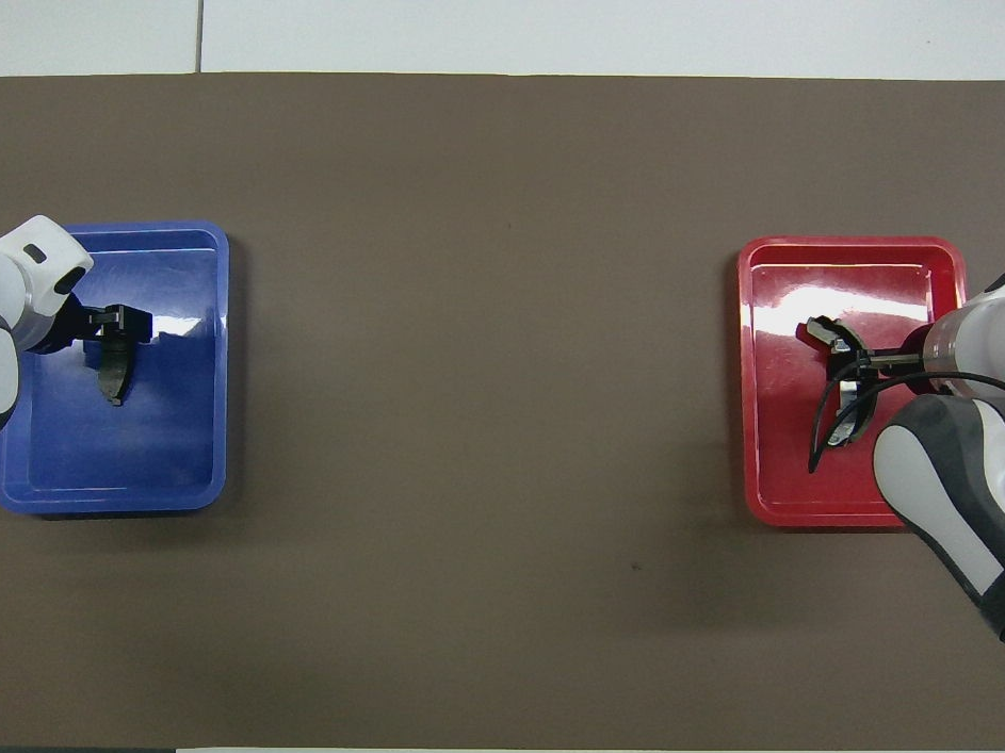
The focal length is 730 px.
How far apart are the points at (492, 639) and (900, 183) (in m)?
0.73
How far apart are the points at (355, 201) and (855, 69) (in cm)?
63.9
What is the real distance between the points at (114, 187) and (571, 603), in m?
0.74
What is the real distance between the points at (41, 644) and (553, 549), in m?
0.58
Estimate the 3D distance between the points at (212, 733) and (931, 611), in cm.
82.1
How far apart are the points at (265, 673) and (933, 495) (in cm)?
69.1
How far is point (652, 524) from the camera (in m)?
0.84
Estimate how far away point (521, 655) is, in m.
0.82
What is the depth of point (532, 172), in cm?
88.8
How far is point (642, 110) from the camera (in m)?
0.90
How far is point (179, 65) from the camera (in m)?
0.91
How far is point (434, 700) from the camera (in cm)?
81.5
